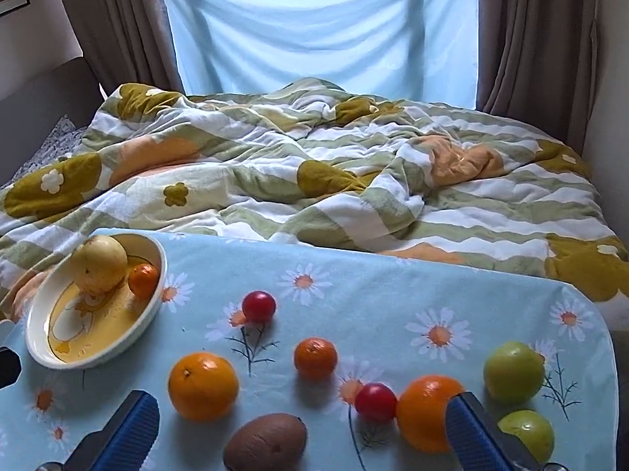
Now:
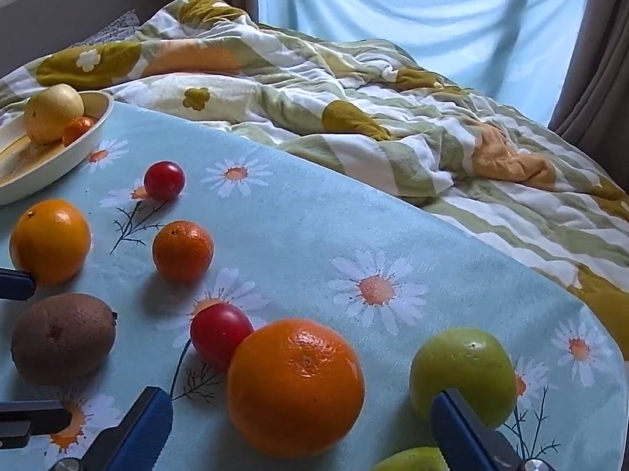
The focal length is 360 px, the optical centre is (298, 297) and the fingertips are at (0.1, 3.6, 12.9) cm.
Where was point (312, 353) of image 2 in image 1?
[443, 391]
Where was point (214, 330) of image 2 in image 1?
[374, 402]
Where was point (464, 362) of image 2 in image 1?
[512, 364]
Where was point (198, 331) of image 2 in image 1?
[362, 406]
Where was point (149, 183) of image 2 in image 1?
[248, 313]
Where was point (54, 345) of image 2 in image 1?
[279, 456]
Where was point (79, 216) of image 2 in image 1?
[221, 360]
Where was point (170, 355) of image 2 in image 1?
[342, 427]
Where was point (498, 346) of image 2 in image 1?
[527, 349]
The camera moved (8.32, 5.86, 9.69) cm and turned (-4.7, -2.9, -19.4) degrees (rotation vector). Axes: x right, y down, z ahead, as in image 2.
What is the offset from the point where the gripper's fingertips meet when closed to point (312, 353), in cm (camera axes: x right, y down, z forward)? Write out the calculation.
Same point in image 1: (443, 391)
Lens distortion: too large to triangulate
Depth by eye ≈ 13.4 cm
Right of the camera = (x − centre x) × depth / focal length = (312 − 298) × 13.4 / 360 = 0.5 cm
Down from the camera = (y − centre y) × depth / focal length = (353 − 297) × 13.4 / 360 = 2.1 cm
Offset = (right, down, depth) − fingertips = (0.5, 2.1, 13.4) − (0.1, 3.6, 12.9) = (0.4, -1.5, 0.5) cm
Is that point where the fingertips would close? maybe
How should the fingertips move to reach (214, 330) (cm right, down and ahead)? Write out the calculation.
Same point in image 1: (374, 402)
Lens distortion: small
With the camera's turn undone = (374, 402) rotated by (4.7, 2.9, 19.4) degrees = (357, 394)
Shift in x = 357 − 214 = 143 px
Pixels from centre = 357 − 298 = 59 px
Depth = (focal length × move right − pixels from centre × move ahead) / shift = (360 × 8.32 − 59 × 9.69) / 143 = (2995.2 − 571.71) / 143 = 2423.49 / 143 = 16.9 cm
Right of the camera = (x − centre x) × depth / focal length = (214 − 298) × 16.9 / 360 = -3.9 cm
Down from the camera = (y − centre y) × depth / focal length = (330 − 297) × 16.9 / 360 = 1.5 cm
Offset = (right, down, depth) − fingertips = (-3.9, 1.5, 16.9) − (0.1, 3.6, 12.9) = (-4.0, -2.1, 4.0) cm
Is that point where the fingertips would close? no
